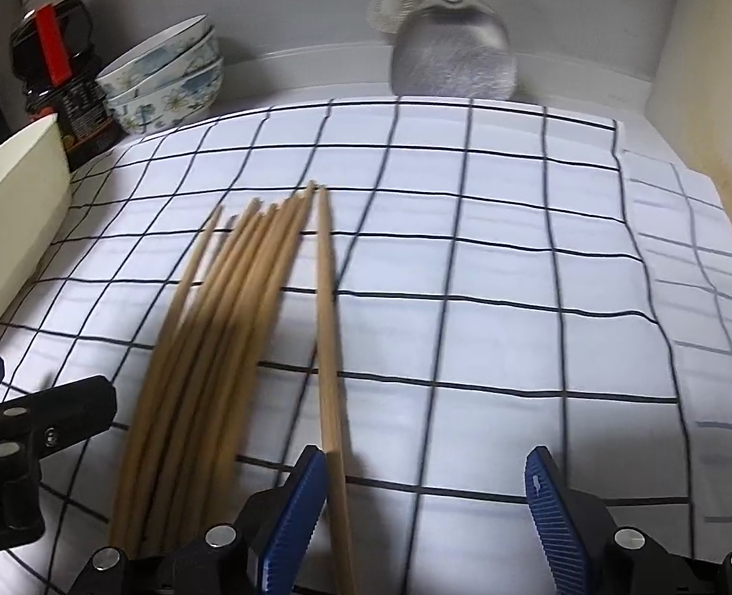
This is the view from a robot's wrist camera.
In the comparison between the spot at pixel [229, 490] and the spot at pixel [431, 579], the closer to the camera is the spot at pixel [431, 579].
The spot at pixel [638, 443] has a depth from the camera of 11.1 cm.
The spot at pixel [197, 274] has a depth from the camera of 19.8 cm.
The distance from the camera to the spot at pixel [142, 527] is 11.5 cm.
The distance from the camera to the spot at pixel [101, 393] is 11.4 cm.
